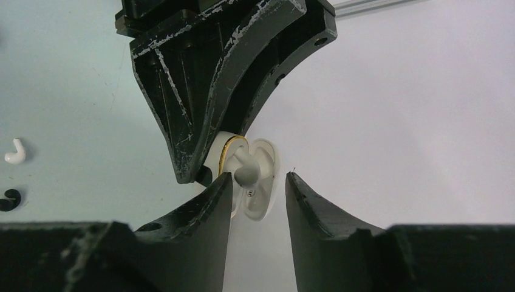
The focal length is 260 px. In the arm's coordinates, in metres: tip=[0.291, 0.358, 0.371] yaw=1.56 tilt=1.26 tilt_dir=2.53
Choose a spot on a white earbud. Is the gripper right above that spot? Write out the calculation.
White earbud: pixel (15, 158)
Spot straight below the gripper: (249, 176)
Gap right in the picture ≈ 0.000 m
Gap up in the picture ≈ 0.005 m
Picture right, in the arm's axes = (cos(yaw), sin(yaw)) = (cos(1.56), sin(1.56)) = (0.011, 1.000)
Picture up, in the arm's axes = (-sin(yaw), cos(yaw)) = (-1.000, 0.011)
Move = gap right × picture right + gap up × picture up = 0.000 × (0.011, 1.000) + 0.005 × (-1.000, 0.011) = (-0.005, 0.000) m
Goal = tip + move = (0.291, 0.358) + (-0.005, 0.000) = (0.286, 0.358) m
Length of the move = √((-0.005)² + 0.000²) = 0.005 m
Lined up (within 0.02 m)? 0.005 < 0.02, so yes
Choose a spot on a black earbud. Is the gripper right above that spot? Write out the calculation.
Black earbud: pixel (10, 203)
Spot straight below the gripper: (249, 176)
Gap right in the picture ≈ -0.005 m
Gap up in the picture ≈ -0.049 m
Picture right, in the arm's axes = (cos(yaw), sin(yaw)) = (cos(1.56), sin(1.56)) = (0.011, 1.000)
Picture up, in the arm's axes = (-sin(yaw), cos(yaw)) = (-1.000, 0.011)
Move = gap right × picture right + gap up × picture up = -0.005 × (0.011, 1.000) + (-0.049) × (-1.000, 0.011) = (0.049, -0.006) m
Goal = tip + move = (0.291, 0.358) + (0.049, -0.006) = (0.340, 0.352) m
Length of the move = √(0.049² + (-0.006)²) = 0.049 m
Lined up (within 0.02 m)? 0.049 ≥ 0.02, so no
